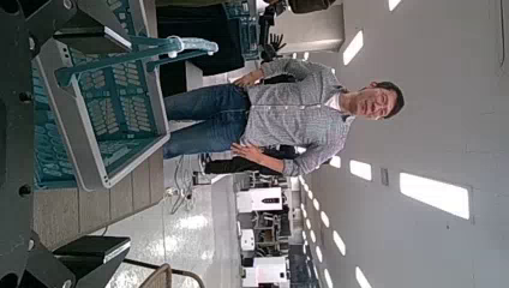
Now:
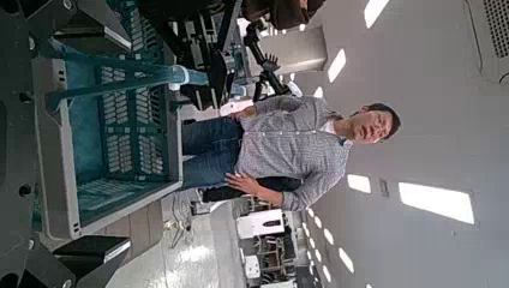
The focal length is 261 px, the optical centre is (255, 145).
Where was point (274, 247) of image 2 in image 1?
[270, 224]
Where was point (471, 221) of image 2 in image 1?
[466, 216]
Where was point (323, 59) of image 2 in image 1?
[340, 40]
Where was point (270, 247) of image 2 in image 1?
[267, 223]
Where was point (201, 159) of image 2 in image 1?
[208, 127]
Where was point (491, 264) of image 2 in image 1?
[478, 258]
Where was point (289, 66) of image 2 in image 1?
[304, 45]
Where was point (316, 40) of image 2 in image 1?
[334, 20]
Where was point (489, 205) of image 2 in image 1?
[486, 203]
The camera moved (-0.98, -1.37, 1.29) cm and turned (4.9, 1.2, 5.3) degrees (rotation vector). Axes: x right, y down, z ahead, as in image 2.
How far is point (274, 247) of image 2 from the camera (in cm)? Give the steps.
In image 1: (270, 224)
Lens distortion: small
Without the rotation = (270, 224) rotated by (-4.9, -1.2, -5.3) degrees = (273, 247)
Parallax in x = 273 - 274 = -1 px, too small to triangulate
Estimated depth ≈ 734.7 cm
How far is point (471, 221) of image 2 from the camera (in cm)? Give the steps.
In image 1: (466, 216)
Lens distortion: small
Without the rotation = (466, 216) rotated by (-4.9, -1.2, -5.3) degrees = (469, 219)
Parallax in x = 469 - 471 = -2 px, too small to triangulate
Estimated depth ≈ 220.4 cm
